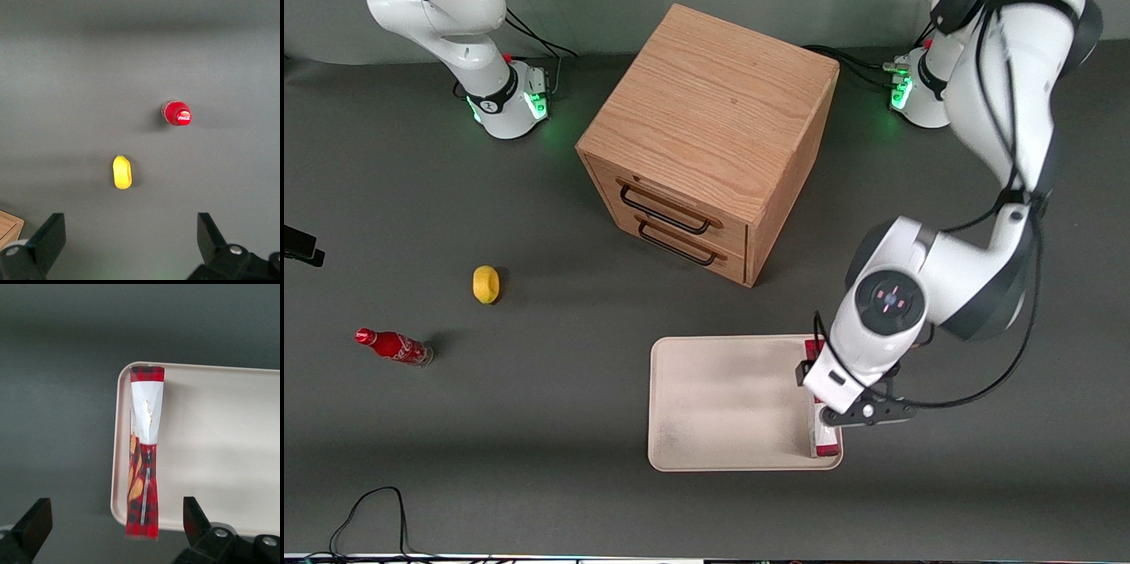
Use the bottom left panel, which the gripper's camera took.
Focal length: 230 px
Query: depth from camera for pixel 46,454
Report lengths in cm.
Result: 37.6 cm
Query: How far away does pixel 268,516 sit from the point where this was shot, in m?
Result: 0.374 m
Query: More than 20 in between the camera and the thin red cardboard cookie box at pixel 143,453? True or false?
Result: false
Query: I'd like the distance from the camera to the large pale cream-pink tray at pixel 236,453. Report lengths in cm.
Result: 36.9 cm
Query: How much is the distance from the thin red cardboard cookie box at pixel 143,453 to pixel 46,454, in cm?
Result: 19.8 cm
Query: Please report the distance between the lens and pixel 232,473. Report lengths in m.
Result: 0.371 m
